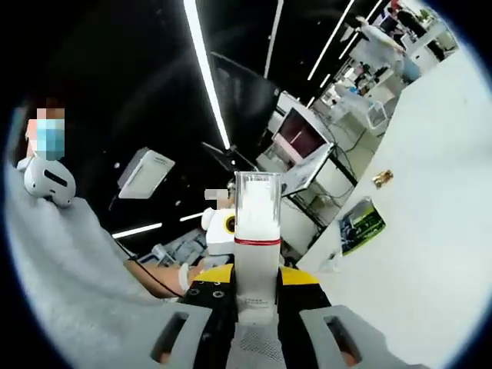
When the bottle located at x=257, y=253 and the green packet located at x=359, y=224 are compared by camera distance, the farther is the green packet.
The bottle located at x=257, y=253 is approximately 0.03 meters in width.
